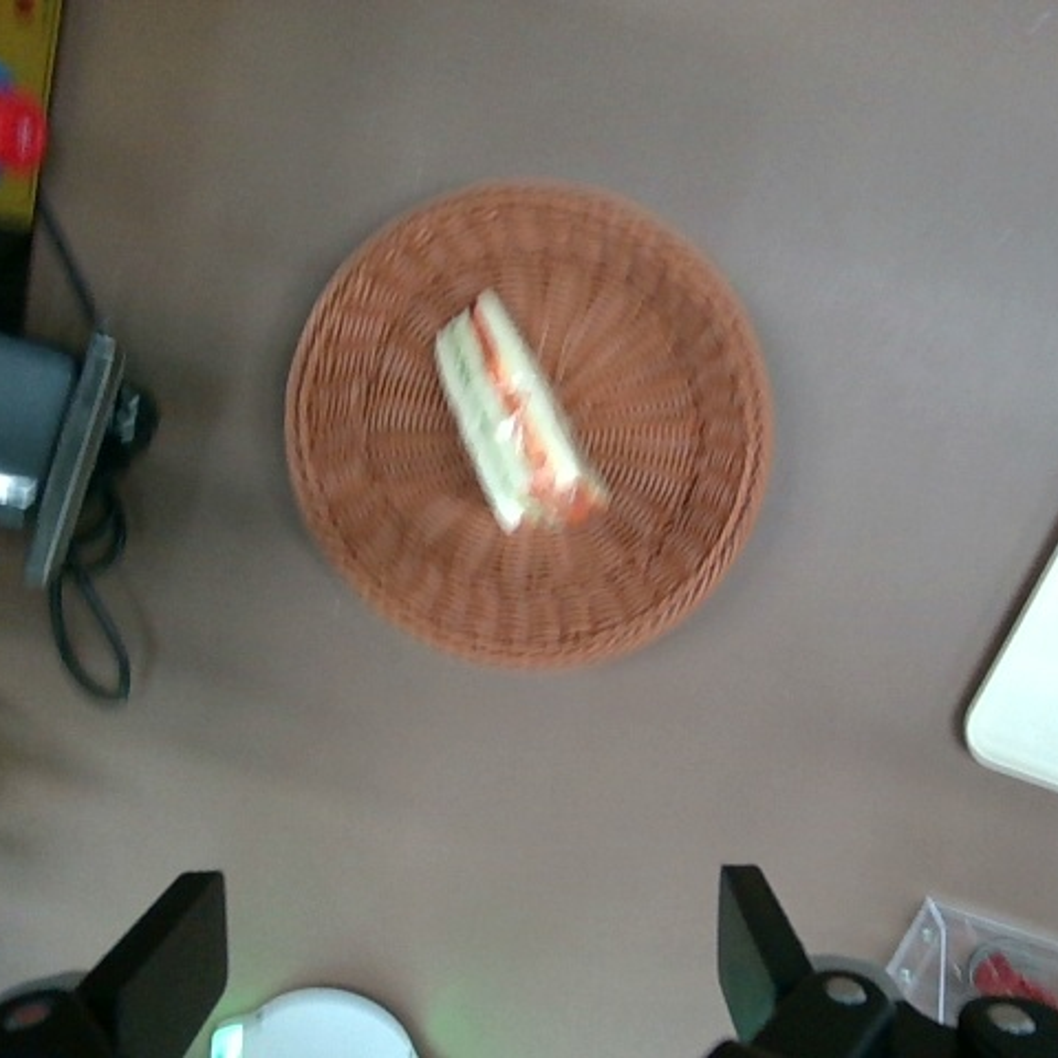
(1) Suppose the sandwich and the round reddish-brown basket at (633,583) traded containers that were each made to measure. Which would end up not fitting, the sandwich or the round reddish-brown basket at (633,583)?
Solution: The round reddish-brown basket
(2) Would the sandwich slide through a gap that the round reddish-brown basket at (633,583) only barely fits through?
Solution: Yes
